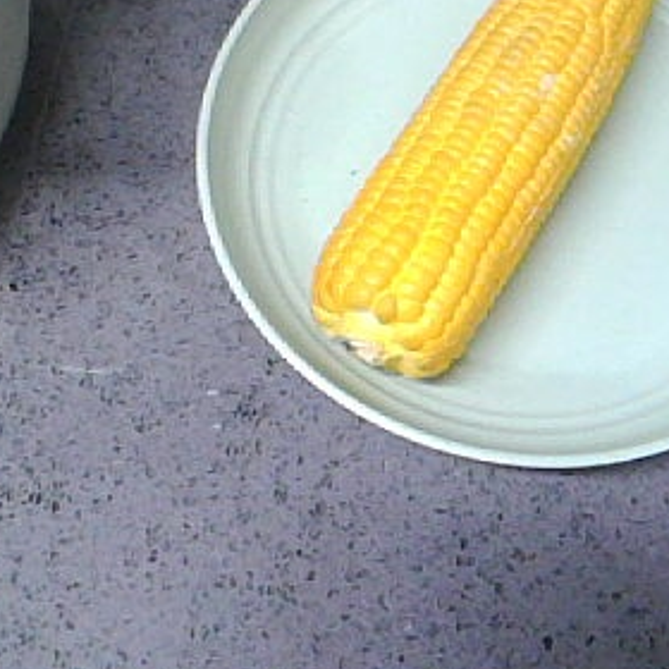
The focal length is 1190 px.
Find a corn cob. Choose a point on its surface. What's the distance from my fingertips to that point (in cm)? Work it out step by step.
Where the fingertips would meet: at (347, 545), depth ≈ 12.0 cm
Corn cob: at (412, 271), depth ≈ 30.6 cm
Ahead = object depth - fingertip depth = 30.6 - 12.0 = 18.6 cm
Right of the fingertips ≈ 1.7 cm
Down from the fingertips ≈ -2.4 cm
Total distance = sqrt(ahead^2 + right^2 + down^2) = sqrt(18.6^2 + 1.7^2 + (-2.4)^2) = 18.8 cm
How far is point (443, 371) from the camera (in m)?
0.334
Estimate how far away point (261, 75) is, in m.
0.370
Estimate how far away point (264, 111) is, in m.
0.368
